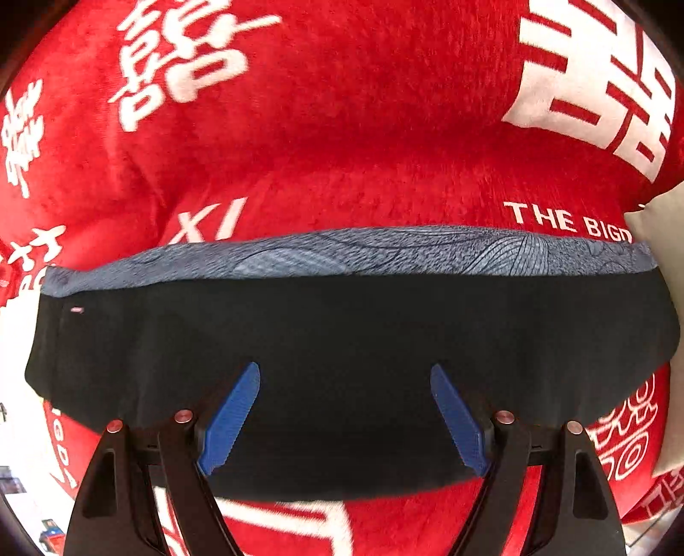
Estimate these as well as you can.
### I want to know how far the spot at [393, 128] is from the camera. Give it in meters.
0.188

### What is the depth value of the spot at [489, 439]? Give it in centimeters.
6.3

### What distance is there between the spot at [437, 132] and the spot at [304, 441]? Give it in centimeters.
25.6

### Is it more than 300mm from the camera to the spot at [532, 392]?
No

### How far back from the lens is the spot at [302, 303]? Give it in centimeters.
17.2

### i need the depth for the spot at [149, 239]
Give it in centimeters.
26.1

